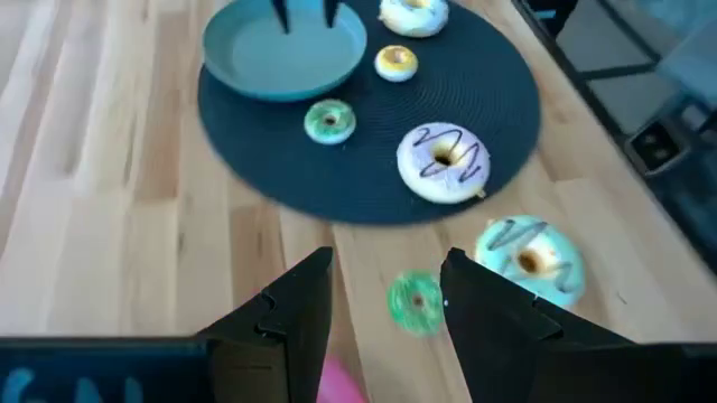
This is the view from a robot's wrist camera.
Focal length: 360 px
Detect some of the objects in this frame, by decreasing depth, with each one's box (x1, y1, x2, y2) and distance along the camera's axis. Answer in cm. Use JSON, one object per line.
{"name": "dark blue round placemat", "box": [198, 0, 540, 225], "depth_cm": 43.4}
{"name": "teal plate", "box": [204, 0, 366, 102], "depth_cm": 43.1}
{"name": "yellow donut", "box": [375, 45, 418, 82], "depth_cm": 41.1}
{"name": "green donut", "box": [304, 100, 356, 144], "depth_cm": 37.3}
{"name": "white frosted donut", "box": [397, 122, 490, 204], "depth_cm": 33.9}
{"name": "mint green frosted donut", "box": [475, 215, 585, 307], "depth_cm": 29.6}
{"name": "green donut", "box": [388, 272, 444, 336], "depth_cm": 29.1}

